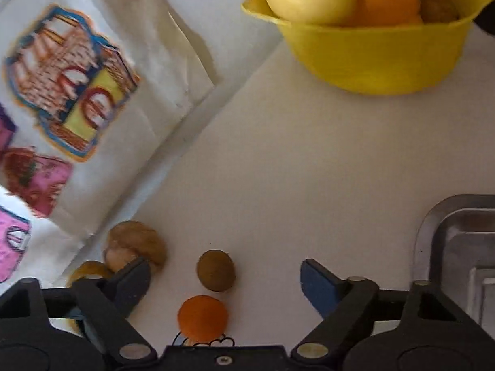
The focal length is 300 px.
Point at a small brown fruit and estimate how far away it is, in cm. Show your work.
Location: (216, 271)
Edge pixels: (216, 249), (216, 292)
Apparent size = 292 - 249 = 43 px
Actual size: about 2.9 cm
Depth = focal length * actual size / apparent size = 300 * 2.9 / 43 = 20.2 cm
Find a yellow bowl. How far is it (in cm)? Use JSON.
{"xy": [375, 54], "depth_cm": 16.4}
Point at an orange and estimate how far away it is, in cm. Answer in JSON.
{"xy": [203, 313], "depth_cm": 18.3}
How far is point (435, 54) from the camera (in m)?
0.16
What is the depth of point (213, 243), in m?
0.23
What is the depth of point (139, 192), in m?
0.27
